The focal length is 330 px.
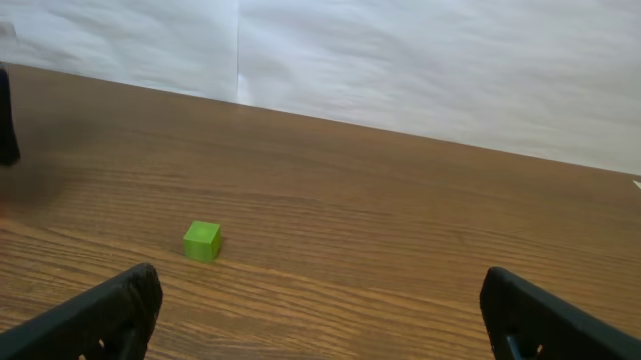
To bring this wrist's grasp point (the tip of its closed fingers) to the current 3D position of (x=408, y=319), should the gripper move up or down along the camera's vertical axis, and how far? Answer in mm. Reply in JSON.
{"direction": "down", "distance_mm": 89}

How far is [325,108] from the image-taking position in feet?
2.07

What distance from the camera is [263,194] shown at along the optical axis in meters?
0.41

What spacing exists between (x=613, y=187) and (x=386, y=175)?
421 mm

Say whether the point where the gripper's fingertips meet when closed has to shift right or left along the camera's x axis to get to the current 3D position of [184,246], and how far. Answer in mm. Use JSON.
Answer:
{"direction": "left", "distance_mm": 126}

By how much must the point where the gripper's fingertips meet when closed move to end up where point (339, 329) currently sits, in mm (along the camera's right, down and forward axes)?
(16, 91, 172)

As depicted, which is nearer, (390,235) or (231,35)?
(390,235)

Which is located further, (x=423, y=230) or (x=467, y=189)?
(x=467, y=189)

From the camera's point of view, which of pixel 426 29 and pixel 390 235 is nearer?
pixel 390 235

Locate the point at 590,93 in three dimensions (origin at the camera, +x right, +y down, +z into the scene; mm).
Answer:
(465, -155, 558)

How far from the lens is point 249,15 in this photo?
555 mm

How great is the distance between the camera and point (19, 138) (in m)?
0.44

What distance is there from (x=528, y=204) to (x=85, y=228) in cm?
56.5

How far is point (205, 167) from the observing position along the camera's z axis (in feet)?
1.47

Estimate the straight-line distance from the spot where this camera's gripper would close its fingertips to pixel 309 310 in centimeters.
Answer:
19.9

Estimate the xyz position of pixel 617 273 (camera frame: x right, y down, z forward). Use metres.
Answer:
(0.350, 0.105, 0.382)

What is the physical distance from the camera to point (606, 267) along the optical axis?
0.39 meters

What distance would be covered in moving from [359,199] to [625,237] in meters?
0.37

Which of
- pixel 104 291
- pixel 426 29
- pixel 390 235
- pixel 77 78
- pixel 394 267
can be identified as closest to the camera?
pixel 104 291

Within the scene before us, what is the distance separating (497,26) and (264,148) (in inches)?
16.42

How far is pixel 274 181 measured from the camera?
1.447ft

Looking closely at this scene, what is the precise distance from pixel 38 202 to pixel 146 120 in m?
0.23

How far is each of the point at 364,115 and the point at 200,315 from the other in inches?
18.59

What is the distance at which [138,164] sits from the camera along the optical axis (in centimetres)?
43.0

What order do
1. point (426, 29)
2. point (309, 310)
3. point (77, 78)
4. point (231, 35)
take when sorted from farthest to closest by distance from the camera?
point (77, 78), point (231, 35), point (426, 29), point (309, 310)

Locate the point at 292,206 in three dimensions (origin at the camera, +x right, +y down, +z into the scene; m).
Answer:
(-0.032, 0.028, 0.402)

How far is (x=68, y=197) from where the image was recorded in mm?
359
